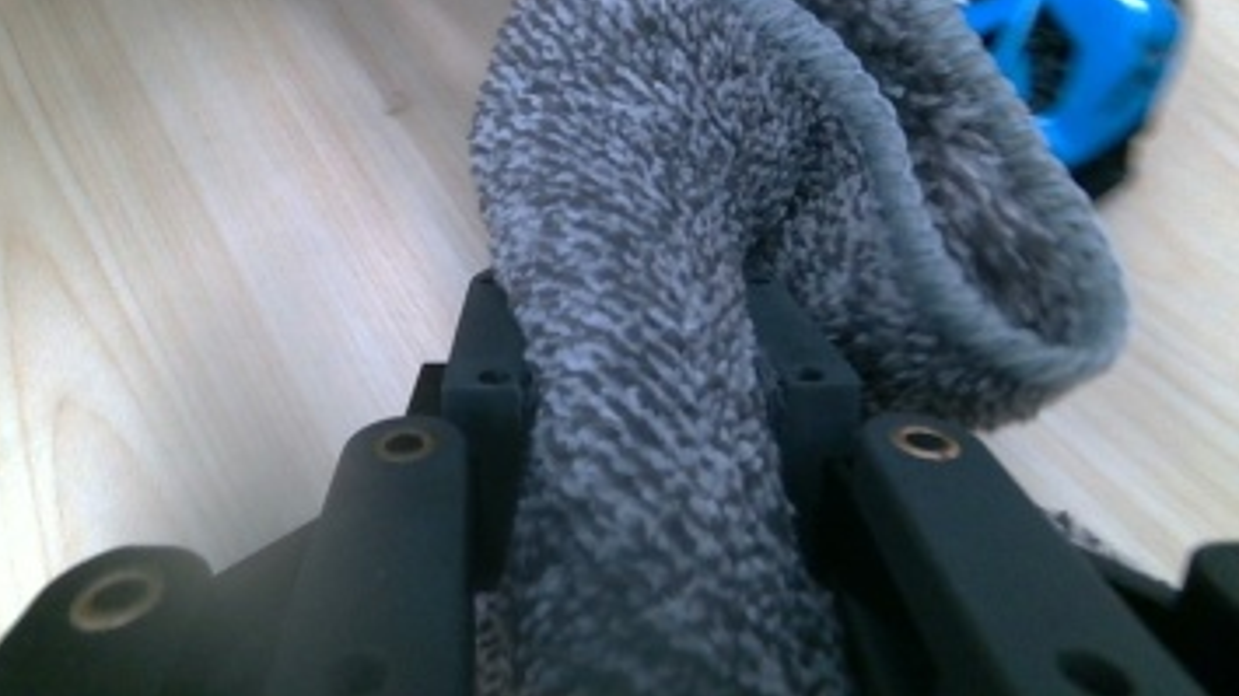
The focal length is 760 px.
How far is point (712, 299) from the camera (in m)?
0.077
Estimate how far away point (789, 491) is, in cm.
7.2
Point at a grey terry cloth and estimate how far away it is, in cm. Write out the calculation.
Pixel: (750, 117)
Edges: (507, 288), (1119, 280)
Span in pixels = √((1119 - 507)² + (288 - 280)²) = 612 px
Physical span ≈ 6.5 cm
Depth = focal length × physical span / span in pixels = 760 × 6.5 / 612 = 8.1 cm
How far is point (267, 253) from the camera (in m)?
0.144
